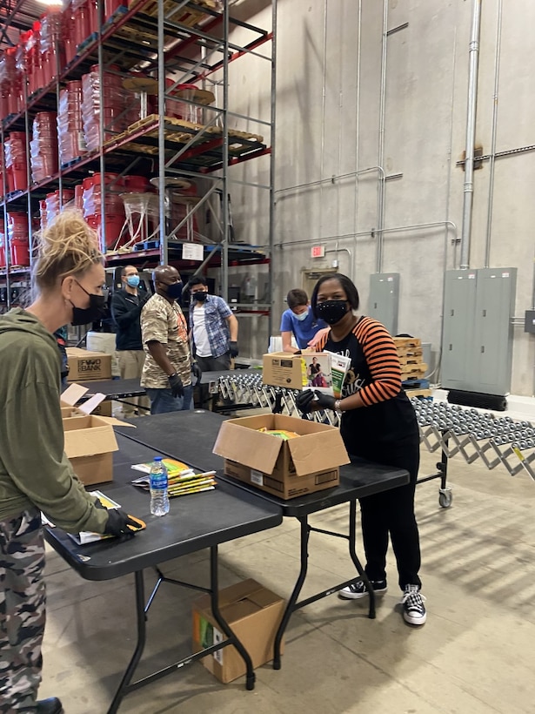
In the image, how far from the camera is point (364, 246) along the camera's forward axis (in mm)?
7812

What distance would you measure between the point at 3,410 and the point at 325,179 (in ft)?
25.5

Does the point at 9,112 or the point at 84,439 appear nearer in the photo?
the point at 84,439

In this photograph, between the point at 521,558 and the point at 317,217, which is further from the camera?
the point at 317,217

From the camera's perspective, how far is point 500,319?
6.23 m

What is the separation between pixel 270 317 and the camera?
351 inches

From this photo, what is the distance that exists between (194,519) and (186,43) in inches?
325

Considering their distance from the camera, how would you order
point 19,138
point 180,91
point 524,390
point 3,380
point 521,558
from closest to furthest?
point 3,380
point 521,558
point 524,390
point 180,91
point 19,138

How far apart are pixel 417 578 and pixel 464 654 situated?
0.36m

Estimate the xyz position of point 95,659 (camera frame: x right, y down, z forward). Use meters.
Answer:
(-0.72, 1.26, 2.21)

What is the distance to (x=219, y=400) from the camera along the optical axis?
5867 mm

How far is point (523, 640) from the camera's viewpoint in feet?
7.68

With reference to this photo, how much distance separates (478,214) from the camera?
653cm

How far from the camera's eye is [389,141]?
739 cm

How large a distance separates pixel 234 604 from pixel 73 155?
8168 mm

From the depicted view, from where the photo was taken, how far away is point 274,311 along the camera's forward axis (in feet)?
31.4

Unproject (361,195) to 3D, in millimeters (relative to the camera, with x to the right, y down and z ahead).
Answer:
(1389, -2385, 7805)

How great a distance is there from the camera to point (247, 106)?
966 cm

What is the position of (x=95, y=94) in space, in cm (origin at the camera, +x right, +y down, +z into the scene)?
(-257, -391, 788)

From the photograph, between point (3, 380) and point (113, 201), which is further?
point (113, 201)

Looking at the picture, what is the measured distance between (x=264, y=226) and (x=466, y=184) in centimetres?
392

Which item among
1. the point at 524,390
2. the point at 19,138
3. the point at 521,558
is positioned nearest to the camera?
the point at 521,558

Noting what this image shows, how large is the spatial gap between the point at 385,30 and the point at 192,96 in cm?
282
